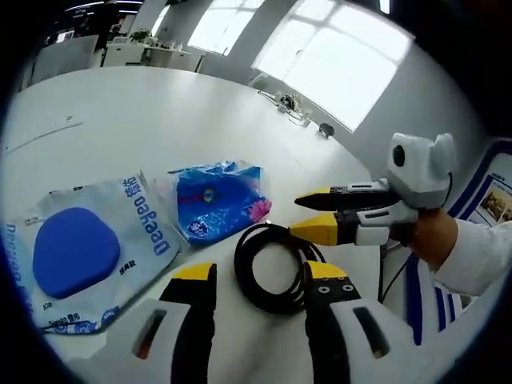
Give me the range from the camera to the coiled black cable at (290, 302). 14 cm.
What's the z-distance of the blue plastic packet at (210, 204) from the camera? 18 cm.
